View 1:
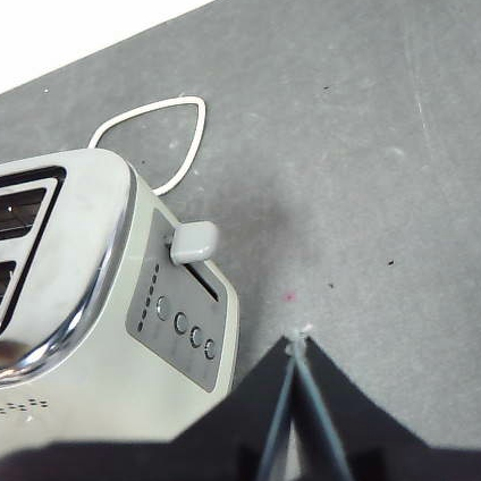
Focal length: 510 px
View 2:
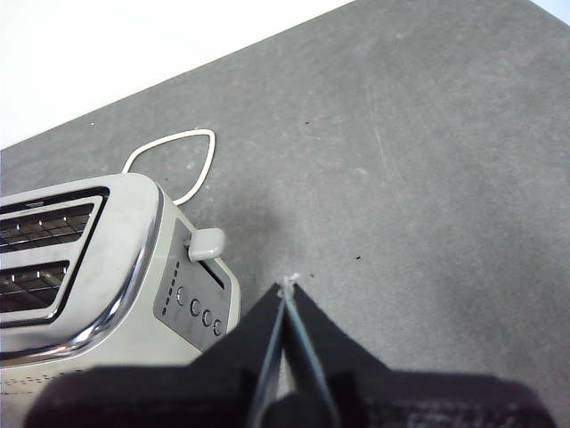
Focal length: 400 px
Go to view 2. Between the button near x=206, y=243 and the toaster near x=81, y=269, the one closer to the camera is the toaster.
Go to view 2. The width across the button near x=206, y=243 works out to 2.9 cm.
